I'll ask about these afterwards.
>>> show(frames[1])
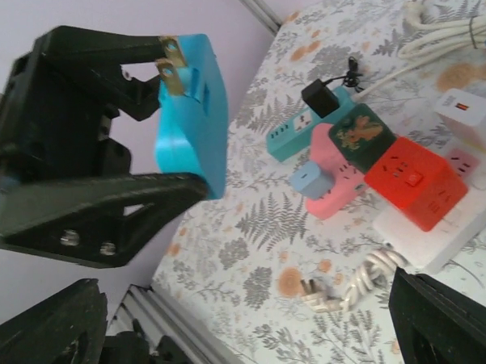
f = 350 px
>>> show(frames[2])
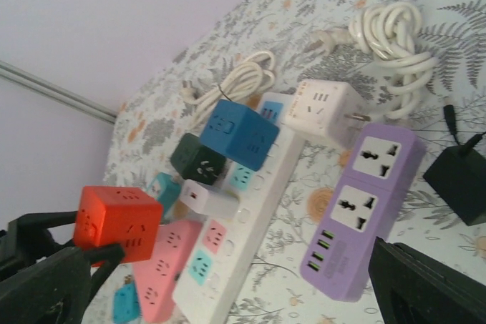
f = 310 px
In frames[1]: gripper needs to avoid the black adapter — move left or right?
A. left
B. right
A

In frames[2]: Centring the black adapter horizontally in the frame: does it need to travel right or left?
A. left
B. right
A

